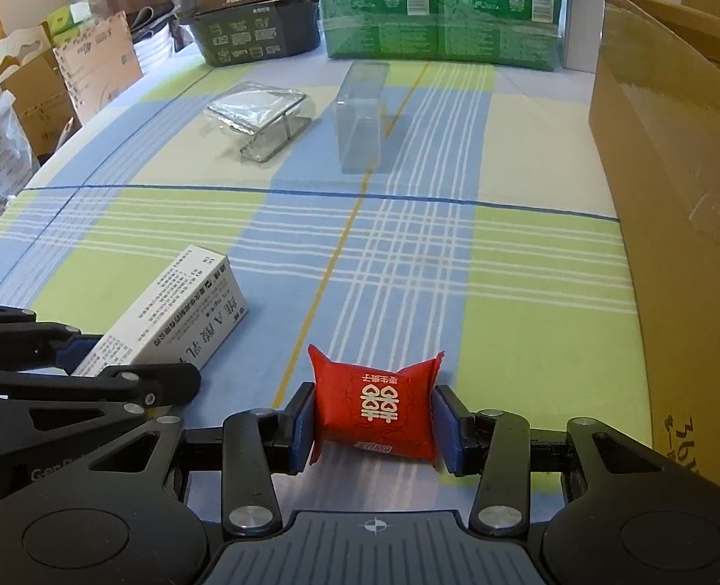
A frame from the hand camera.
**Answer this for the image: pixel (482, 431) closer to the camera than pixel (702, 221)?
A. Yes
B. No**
A

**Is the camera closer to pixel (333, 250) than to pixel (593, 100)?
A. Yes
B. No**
A

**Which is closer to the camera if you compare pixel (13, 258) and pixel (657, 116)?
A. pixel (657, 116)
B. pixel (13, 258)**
A

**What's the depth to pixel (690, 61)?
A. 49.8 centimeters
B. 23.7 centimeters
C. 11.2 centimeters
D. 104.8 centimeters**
C

